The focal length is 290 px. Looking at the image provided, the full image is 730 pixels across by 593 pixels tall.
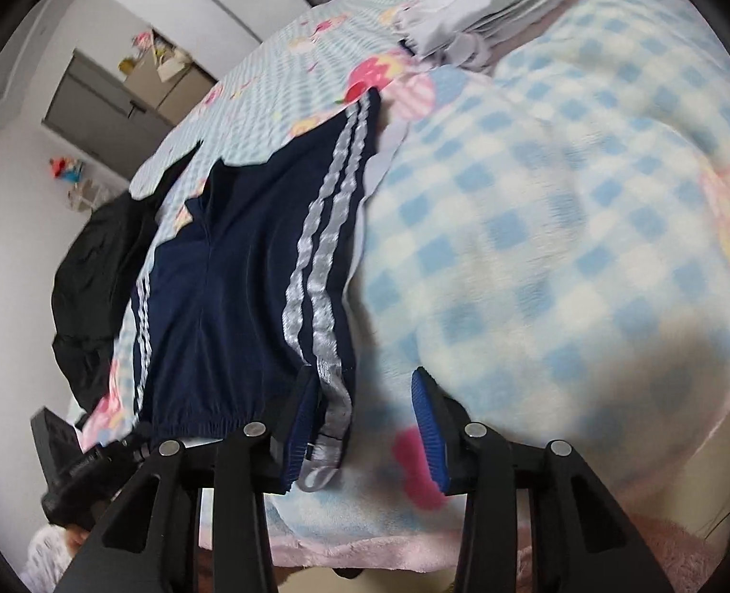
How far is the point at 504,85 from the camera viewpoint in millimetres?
140

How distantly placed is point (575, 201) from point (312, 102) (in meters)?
0.322

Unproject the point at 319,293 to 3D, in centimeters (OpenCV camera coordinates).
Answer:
(-2.2, -0.1, 13.8)

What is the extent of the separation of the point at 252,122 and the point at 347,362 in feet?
1.492

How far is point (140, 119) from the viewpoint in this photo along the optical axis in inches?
65.80

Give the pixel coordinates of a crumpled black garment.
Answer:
(98, 284)

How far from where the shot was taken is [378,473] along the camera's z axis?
105mm

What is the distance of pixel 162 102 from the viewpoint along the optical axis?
1393 millimetres

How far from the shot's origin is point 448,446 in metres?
0.071

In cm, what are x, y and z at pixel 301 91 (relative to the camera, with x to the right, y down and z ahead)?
(-9.1, -29.6, 34.1)

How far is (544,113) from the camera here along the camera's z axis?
0.380 ft

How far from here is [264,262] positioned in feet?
0.608

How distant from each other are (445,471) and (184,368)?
0.224m

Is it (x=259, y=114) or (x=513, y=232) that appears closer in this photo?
(x=513, y=232)

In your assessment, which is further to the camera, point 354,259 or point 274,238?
point 274,238

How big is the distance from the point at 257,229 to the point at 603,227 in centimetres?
20.9

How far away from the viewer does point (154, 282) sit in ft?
0.985

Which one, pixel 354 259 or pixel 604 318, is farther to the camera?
pixel 354 259
